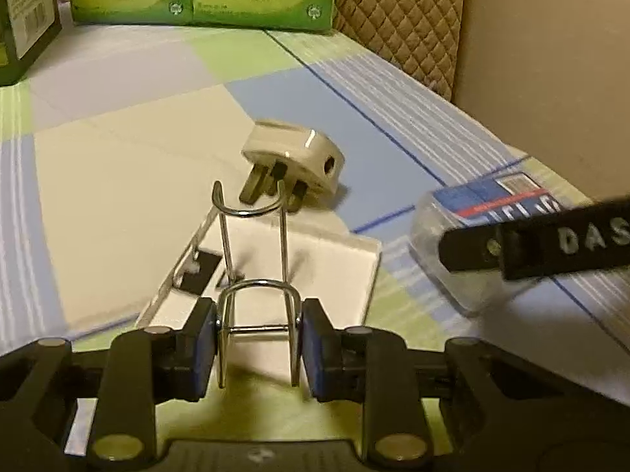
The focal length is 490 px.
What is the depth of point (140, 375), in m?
0.083
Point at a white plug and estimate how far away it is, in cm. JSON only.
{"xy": [299, 156], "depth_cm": 22.9}
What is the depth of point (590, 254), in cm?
11.2
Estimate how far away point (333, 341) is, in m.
0.110
